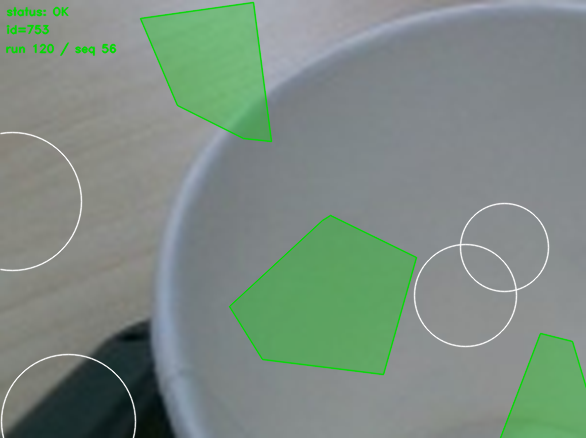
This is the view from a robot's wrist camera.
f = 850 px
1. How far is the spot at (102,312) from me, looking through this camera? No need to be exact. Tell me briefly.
Somewhere near 17 centimeters.
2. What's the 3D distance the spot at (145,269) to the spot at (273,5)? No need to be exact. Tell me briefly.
They're about 10 centimeters apart.
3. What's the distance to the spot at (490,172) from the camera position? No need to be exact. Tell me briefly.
Its depth is about 9 centimeters.
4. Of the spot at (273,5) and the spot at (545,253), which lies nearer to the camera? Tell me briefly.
It looks like the spot at (545,253) is nearer.
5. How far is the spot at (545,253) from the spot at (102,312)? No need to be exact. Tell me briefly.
Close to 10 centimeters.
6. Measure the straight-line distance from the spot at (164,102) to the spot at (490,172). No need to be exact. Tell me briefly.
Estimated: 14 centimeters.
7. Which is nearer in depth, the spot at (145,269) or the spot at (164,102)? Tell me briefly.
The spot at (145,269) is nearer.
